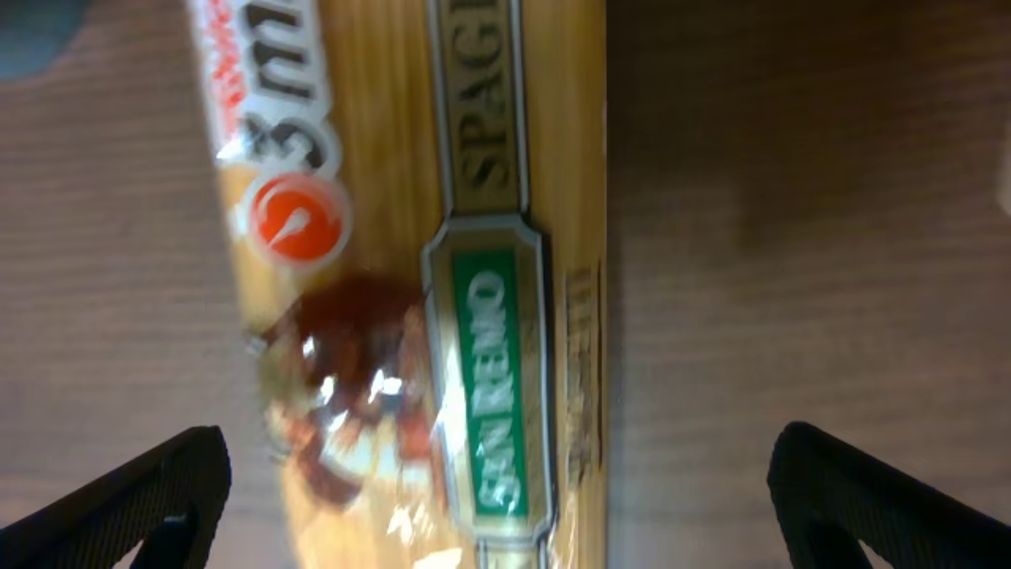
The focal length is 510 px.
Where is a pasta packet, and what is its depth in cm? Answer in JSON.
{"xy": [405, 111], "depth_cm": 9.4}
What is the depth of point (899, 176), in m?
0.121
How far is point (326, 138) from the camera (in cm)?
9.5
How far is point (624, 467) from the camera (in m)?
0.149
